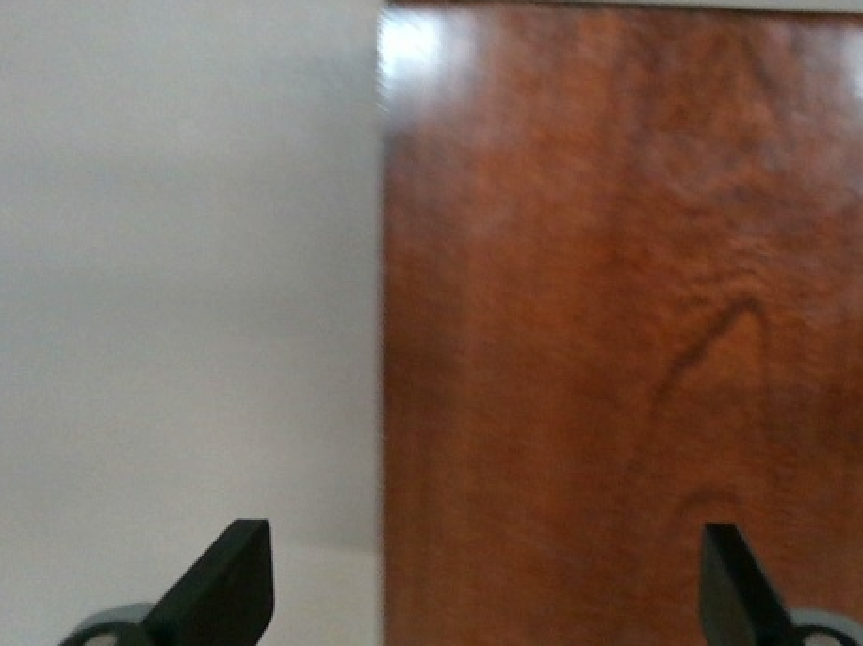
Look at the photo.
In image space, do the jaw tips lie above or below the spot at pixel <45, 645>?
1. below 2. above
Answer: 2
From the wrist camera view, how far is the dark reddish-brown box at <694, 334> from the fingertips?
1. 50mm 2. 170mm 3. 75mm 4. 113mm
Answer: 2
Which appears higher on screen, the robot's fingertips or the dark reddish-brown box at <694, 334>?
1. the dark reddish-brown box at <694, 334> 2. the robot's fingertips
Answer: 1
